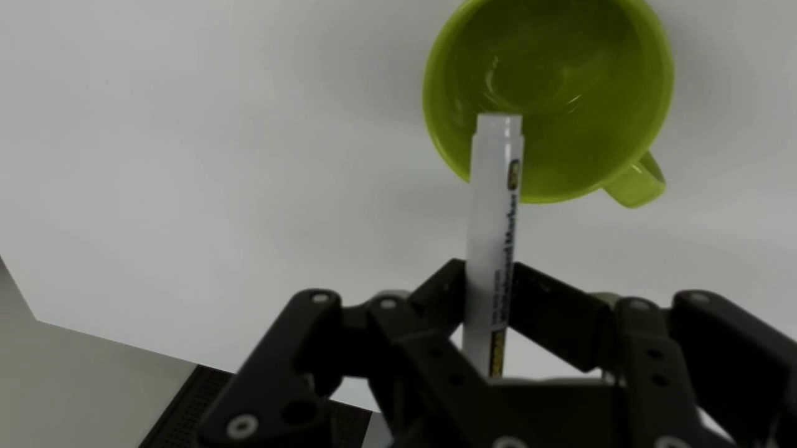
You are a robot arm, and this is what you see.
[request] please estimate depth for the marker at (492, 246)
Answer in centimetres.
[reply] 14.1 centimetres.
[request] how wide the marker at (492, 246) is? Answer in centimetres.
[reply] 1.5 centimetres.
